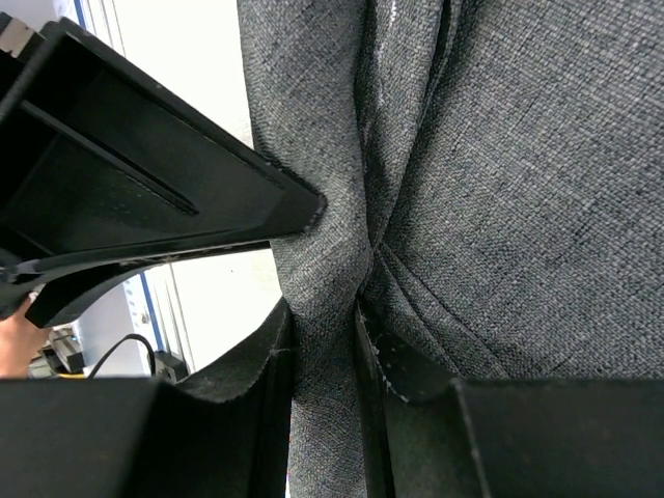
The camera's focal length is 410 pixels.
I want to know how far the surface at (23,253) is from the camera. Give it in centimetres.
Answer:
10.8
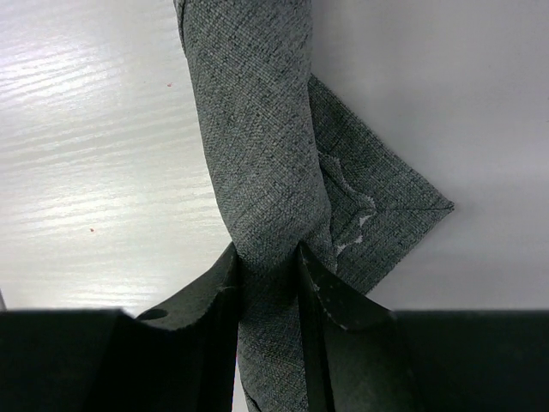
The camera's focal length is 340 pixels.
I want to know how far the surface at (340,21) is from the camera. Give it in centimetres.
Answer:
13.2
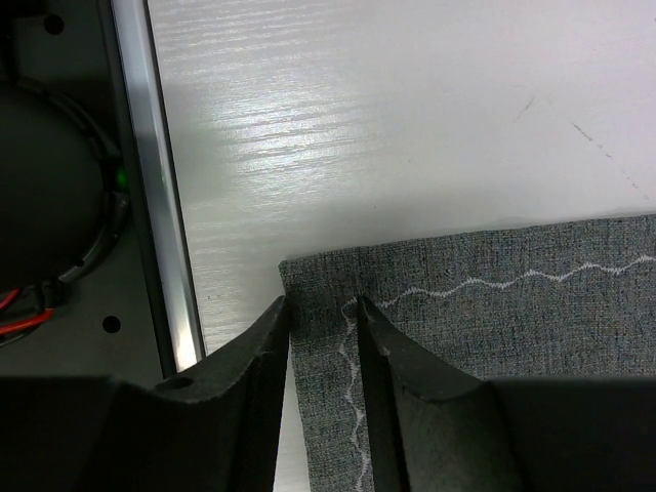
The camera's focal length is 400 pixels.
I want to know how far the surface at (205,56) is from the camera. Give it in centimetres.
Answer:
14.5
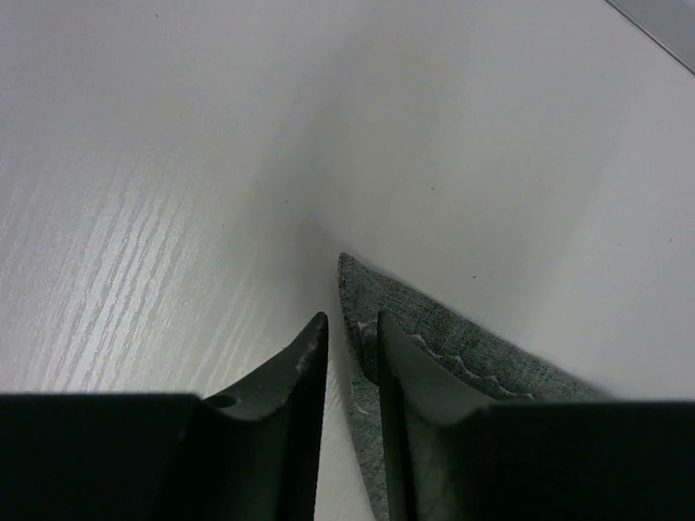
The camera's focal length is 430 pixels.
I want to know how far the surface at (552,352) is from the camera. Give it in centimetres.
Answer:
20.3
